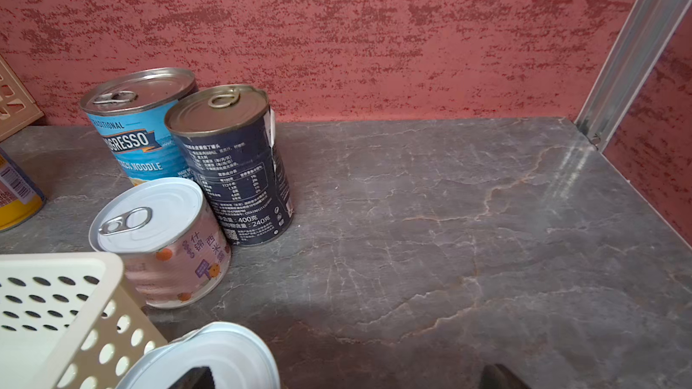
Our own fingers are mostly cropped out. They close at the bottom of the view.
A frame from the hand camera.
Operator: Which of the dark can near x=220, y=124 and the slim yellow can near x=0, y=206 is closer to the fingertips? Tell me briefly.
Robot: The dark can sits closer.
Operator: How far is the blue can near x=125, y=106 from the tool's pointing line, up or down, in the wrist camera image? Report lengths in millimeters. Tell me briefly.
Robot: Go 62mm up.
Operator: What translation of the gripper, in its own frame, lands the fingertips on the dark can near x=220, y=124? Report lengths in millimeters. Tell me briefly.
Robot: It's 84mm left, 55mm up and 138mm forward.
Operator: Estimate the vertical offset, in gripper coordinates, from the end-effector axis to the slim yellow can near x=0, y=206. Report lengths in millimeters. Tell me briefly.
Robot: It's 30mm down.
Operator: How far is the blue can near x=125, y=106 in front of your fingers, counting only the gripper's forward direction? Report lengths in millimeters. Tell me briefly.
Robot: About 167mm, forward only.
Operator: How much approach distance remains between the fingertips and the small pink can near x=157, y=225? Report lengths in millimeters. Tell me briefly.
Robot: About 112mm along the axis.
